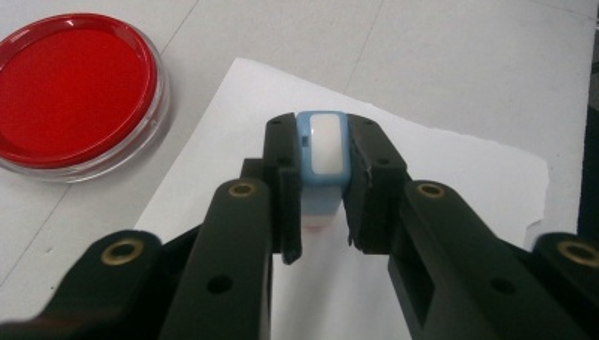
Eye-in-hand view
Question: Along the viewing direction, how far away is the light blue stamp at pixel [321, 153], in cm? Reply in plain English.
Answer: In this image, the depth of the light blue stamp at pixel [321, 153] is roughly 10.2 cm.

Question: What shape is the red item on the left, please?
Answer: The red item is round, like a flat disc.

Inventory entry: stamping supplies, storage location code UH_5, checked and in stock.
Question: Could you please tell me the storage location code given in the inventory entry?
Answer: UH_5

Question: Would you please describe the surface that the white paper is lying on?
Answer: The paper is lying on a flat, light grey surface with thin lines across it.

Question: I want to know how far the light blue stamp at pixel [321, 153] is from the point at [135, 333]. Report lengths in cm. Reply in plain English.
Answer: The real-world distance between the light blue stamp at pixel [321, 153] and the point at [135, 333] is approximately 6.8 cm.

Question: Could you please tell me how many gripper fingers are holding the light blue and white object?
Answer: Two fingers

